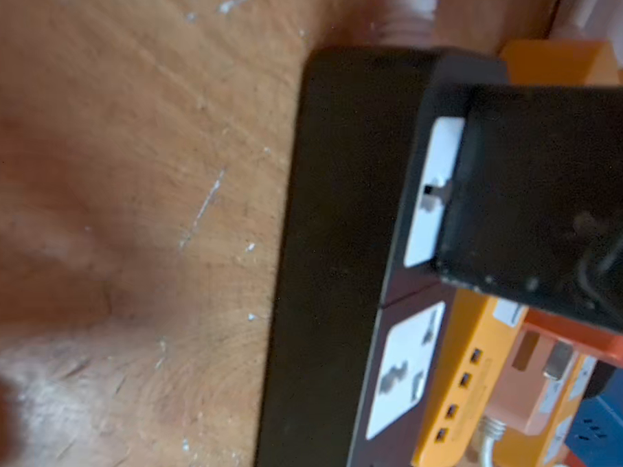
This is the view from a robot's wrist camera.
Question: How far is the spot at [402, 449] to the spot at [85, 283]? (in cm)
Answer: 11.7 cm

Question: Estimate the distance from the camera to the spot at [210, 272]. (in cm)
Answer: 11.8 cm

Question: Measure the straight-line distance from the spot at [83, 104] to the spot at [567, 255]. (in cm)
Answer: 10.6 cm

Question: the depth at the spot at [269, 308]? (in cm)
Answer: 14.1 cm

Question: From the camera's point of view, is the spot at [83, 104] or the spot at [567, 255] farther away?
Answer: The spot at [567, 255]

